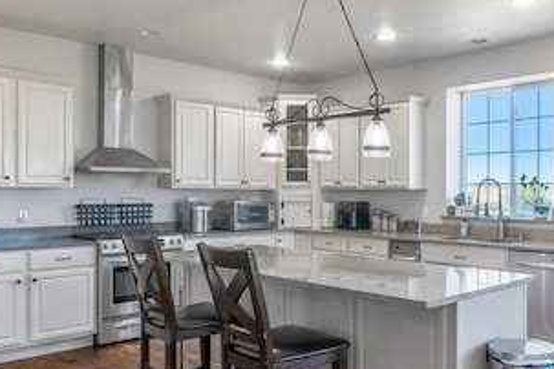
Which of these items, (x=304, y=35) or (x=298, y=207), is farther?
(x=298, y=207)

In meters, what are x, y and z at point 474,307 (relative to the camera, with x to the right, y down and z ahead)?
(0.89, 0.56, 2.42)

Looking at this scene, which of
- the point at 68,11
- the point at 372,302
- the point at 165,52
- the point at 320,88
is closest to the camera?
the point at 372,302

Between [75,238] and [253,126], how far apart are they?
2.14 metres

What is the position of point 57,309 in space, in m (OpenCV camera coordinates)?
(-1.73, 1.03, 5.02)

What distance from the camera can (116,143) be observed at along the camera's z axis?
5.80 metres

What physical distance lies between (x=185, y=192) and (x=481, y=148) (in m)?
3.20

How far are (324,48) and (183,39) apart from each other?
128cm

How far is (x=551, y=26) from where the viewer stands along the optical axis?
435 cm

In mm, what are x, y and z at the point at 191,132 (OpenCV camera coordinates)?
(-834, -532, 6101)

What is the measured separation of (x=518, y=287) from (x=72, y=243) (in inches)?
151

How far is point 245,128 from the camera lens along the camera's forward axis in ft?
21.2

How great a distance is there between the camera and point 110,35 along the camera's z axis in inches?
214

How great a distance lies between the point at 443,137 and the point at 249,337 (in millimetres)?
3740

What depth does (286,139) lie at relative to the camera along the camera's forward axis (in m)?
6.72

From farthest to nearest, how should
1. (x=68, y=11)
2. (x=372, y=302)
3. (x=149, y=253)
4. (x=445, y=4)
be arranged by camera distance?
(x=68, y=11) > (x=445, y=4) > (x=149, y=253) > (x=372, y=302)

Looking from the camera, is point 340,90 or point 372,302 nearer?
point 372,302

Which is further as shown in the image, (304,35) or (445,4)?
(304,35)

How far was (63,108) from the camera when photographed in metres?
5.40

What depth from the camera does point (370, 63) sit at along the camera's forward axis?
19.6 feet

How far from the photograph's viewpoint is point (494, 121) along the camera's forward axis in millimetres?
5335

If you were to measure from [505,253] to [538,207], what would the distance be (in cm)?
83

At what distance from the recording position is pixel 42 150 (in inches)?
209
